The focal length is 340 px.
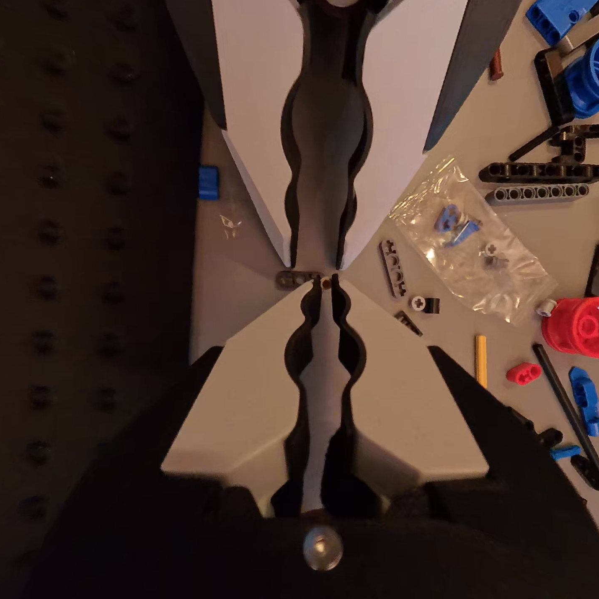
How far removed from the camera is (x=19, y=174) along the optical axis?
0.462 ft

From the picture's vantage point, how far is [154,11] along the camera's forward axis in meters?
0.146

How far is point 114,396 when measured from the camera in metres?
0.141

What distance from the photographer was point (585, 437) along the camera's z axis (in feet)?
0.553

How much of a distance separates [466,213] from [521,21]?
10.8 cm

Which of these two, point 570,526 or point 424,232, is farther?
point 424,232

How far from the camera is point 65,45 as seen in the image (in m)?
0.143

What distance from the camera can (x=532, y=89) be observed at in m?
0.177

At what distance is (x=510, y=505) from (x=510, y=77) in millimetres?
211

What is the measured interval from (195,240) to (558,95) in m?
0.199

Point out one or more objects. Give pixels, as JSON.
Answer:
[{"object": "tiny tan pin", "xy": [325, 282]}]

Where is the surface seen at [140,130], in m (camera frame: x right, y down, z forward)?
(-0.063, -0.067, 0.145)

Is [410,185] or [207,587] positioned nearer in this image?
[207,587]

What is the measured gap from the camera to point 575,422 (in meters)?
0.169

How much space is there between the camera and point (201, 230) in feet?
0.540

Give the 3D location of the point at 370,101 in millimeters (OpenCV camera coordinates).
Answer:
(23, -61, 106)

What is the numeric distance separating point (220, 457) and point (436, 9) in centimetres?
12.2
